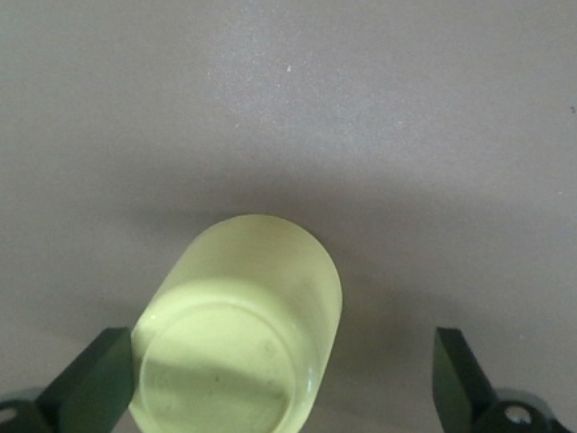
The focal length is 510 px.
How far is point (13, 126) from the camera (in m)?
0.227
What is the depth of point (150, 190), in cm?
22.6
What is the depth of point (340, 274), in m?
0.226
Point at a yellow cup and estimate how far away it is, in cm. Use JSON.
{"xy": [234, 334], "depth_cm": 14.3}
